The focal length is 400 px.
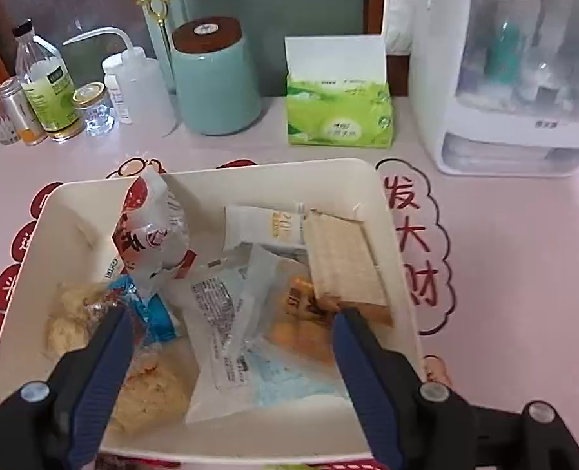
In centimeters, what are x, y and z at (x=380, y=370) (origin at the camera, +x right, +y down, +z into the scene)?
(2.1, 3.0, 8.3)

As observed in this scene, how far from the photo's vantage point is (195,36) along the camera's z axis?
1.357 ft

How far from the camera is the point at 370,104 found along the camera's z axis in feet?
1.43

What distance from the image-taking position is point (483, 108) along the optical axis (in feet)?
1.13

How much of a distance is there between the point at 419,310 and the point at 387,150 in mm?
213

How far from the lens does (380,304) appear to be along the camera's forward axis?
0.29 meters

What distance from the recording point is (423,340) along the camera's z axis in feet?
1.08

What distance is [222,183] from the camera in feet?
1.15

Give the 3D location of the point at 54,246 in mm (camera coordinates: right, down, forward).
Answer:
(-222, 14, 328)

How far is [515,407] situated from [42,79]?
2.183 ft

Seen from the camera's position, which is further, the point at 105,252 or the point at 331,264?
the point at 105,252

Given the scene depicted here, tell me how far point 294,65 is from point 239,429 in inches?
15.62

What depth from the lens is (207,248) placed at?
15.29 inches

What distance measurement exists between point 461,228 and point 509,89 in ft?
0.52

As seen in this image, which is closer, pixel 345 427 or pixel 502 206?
pixel 345 427

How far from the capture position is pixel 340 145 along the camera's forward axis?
468mm

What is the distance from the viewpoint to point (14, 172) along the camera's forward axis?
48.3cm

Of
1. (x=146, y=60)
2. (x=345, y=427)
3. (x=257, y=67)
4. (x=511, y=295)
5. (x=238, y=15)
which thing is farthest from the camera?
(x=257, y=67)

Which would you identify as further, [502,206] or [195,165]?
[195,165]

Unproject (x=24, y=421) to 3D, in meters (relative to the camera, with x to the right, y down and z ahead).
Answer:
(-0.052, 0.040, 0.061)

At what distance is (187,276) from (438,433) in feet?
0.96

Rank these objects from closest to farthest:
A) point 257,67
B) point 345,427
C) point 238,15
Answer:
point 345,427 < point 238,15 < point 257,67

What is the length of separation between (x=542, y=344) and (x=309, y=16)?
491mm
